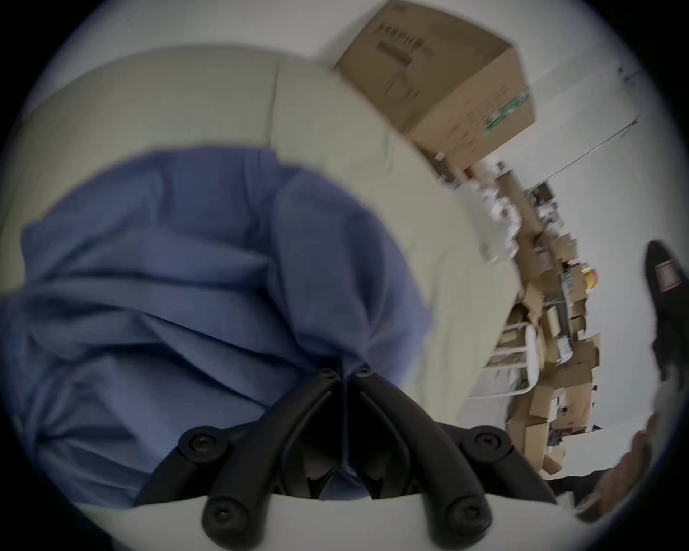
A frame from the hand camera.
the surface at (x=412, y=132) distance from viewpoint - 0.494m
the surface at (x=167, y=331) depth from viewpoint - 0.105m
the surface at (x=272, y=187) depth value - 0.176m
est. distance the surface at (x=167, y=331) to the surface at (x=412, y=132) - 0.695m
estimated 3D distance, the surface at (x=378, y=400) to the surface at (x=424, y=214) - 0.346m
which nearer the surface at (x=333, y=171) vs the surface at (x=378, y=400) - the surface at (x=378, y=400)
